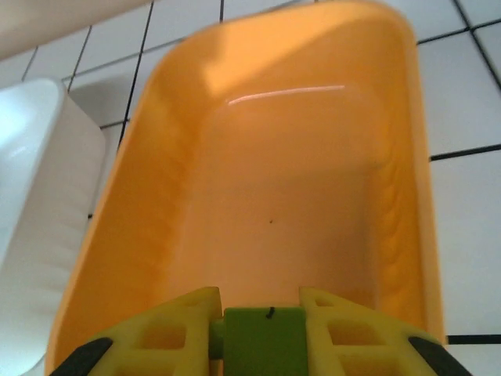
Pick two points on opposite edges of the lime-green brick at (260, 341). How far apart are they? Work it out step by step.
True size ≈ 1.6 cm
Endpoints: (223, 341), (306, 341)
Apparent size = 306 - 223 = 83 px
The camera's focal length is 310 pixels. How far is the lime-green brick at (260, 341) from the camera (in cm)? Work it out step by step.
Depth = focal length * true size / apparent size = 310 * 1.6 / 83 = 6.0 cm
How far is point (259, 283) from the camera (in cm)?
18.6
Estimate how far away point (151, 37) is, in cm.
35.9
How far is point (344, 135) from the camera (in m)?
0.211
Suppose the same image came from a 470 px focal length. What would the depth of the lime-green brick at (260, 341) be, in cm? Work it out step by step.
Depth = focal length * true size / apparent size = 470 * 1.6 / 83 = 9.1 cm
